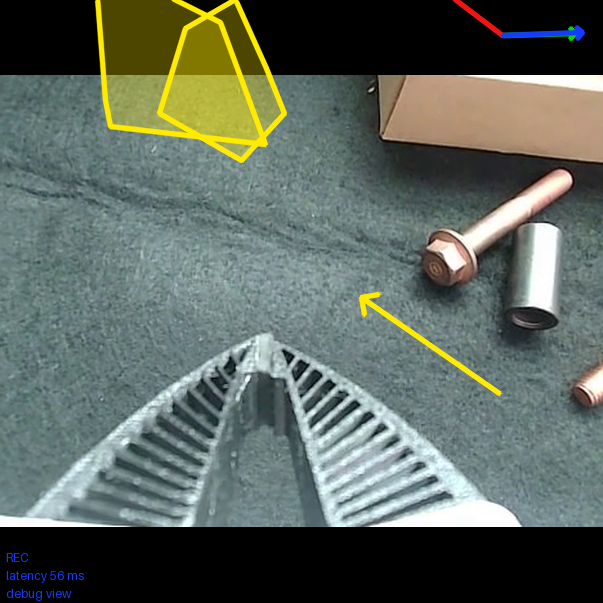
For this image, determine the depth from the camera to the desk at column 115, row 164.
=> 21.5 cm
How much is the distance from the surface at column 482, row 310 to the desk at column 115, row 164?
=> 14.5 cm
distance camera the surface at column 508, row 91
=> 21.1 cm
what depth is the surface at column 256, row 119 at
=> 23.3 cm
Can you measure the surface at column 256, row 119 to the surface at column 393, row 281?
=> 8.6 cm
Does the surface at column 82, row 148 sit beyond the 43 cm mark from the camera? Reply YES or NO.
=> NO
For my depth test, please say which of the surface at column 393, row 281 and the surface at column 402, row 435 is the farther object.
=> the surface at column 393, row 281
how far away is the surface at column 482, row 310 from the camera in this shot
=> 21.3 cm
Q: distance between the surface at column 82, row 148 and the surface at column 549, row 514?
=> 20.3 cm
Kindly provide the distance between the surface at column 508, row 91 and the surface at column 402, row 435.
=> 15.8 cm
